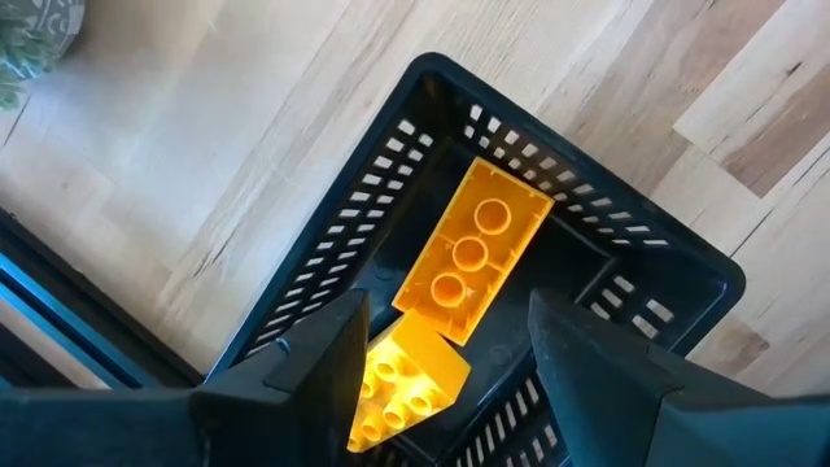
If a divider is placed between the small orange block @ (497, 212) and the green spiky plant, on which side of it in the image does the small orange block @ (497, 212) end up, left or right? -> Right.
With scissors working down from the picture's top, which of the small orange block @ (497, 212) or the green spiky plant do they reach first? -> The green spiky plant.
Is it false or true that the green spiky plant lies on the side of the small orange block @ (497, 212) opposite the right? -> True.
